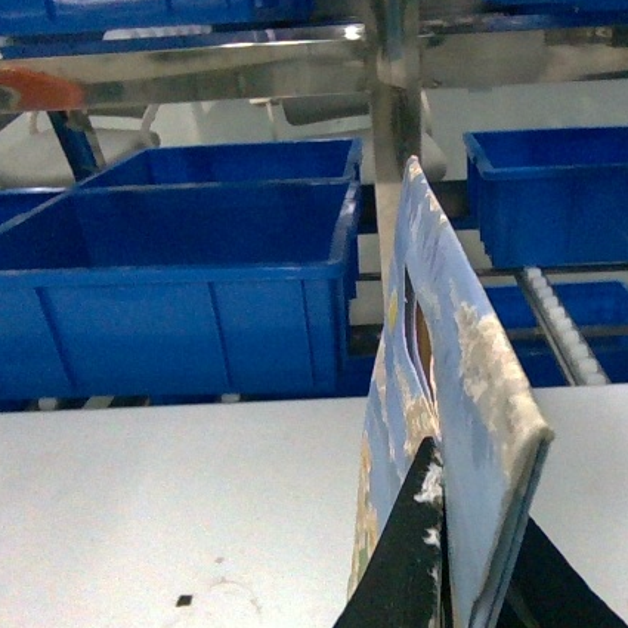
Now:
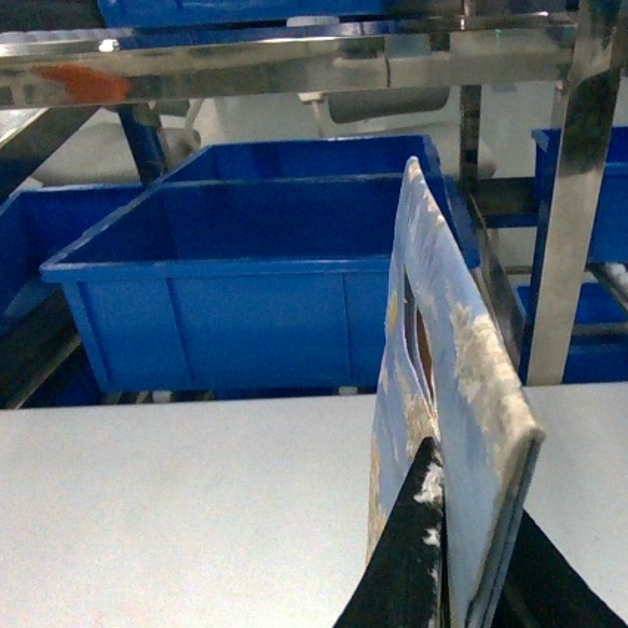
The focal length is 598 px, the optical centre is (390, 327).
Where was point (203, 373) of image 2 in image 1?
[84, 380]
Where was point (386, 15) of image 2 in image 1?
[270, 22]
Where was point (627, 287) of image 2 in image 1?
[538, 291]
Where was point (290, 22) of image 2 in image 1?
[167, 31]
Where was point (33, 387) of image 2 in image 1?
out of view
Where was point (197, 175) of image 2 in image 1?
[123, 179]
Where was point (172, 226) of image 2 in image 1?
[85, 232]
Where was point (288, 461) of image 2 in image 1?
[140, 471]
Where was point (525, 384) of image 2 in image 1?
hidden
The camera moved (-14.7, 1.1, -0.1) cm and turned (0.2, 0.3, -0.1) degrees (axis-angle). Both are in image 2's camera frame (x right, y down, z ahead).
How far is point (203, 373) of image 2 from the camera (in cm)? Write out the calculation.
Same point in image 1: (84, 380)
Lens distortion: small
Without the rotation = (84, 380) rotated by (-0.2, -0.3, 0.1) degrees = (80, 382)
Parallax in x = 80 - 203 = -123 px
Pixels from centre = 80 - 390 = -310 px
Depth = (focal length × move right - pixels from centre × move ahead) / parallax = (598 × (-14.7) - (-310) × (-0.1)) / (-123) = (-8790.6 - 31) / (-123) = -8821.6 / (-123) = 71.7 cm
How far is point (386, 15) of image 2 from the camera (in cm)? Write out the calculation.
Same point in image 1: (270, 22)
Lens distortion: small
Without the rotation = (270, 22) rotated by (-0.2, -0.3, 0.1) degrees = (267, 24)
Parallax in x = 267 - 386 = -119 px
Pixels from centre = 267 - 390 = -123 px
Depth = (focal length × move right - pixels from centre × move ahead) / parallax = (598 × (-14.7) - (-123) × (-0.1)) / (-119) = (-8790.6 - 12.3) / (-119) = -8802.9 / (-119) = 74.0 cm
